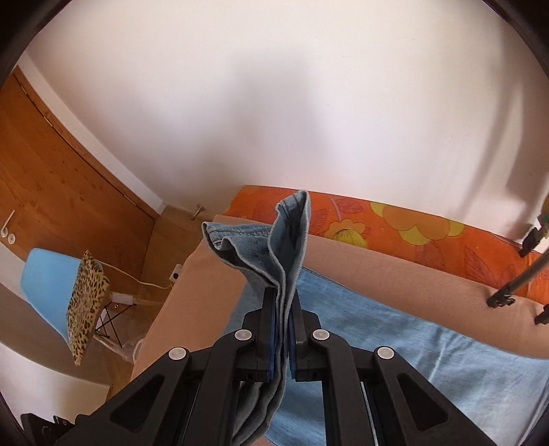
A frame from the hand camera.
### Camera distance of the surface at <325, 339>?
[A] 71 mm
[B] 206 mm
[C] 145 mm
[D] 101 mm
A

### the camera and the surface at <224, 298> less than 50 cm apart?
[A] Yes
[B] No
A

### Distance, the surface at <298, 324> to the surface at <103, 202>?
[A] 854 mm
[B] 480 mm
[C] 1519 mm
C

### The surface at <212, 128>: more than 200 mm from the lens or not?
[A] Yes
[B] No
A

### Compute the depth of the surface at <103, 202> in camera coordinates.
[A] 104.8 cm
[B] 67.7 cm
A

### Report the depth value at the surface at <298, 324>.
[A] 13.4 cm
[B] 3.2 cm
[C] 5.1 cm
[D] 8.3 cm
D

